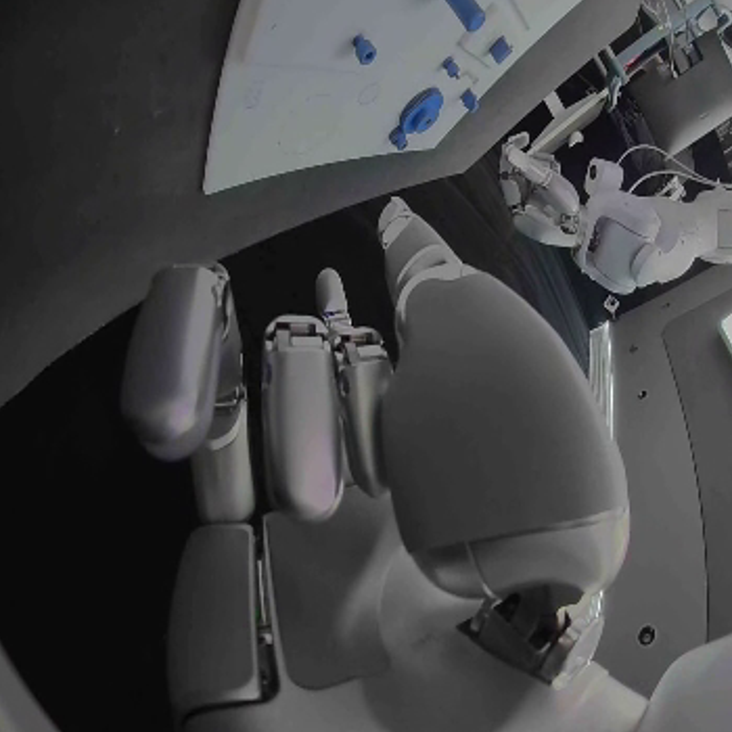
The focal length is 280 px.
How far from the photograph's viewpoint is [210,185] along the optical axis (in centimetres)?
19.2

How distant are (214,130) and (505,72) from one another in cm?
41.4

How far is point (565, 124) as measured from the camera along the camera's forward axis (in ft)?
3.66

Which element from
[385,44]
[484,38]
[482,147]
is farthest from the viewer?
[482,147]

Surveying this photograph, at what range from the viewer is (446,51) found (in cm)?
19.6

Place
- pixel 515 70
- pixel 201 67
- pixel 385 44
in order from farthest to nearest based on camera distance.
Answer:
pixel 515 70
pixel 385 44
pixel 201 67

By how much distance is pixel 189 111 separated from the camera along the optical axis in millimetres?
129

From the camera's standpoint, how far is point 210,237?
0.26 metres

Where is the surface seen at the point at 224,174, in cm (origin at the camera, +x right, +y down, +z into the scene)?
(-12.0, -11.9, 19.4)

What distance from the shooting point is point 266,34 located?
0.324 feet

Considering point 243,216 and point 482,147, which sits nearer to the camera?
point 243,216

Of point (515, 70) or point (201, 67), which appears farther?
point (515, 70)

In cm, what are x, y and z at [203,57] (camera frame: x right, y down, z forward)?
(-9.8, -13.1, 10.5)

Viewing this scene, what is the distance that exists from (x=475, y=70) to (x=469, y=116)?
14.7 cm

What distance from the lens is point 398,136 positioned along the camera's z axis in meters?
0.29

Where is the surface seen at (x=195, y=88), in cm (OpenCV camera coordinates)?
(-10.9, -12.5, 11.9)

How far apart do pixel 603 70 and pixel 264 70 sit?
2001 mm

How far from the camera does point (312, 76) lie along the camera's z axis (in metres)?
0.16

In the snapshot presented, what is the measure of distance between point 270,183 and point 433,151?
34.2cm

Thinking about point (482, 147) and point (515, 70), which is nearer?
point (515, 70)

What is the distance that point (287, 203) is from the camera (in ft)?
1.02

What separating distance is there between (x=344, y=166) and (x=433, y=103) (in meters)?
0.13

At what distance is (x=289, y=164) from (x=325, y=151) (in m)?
0.04
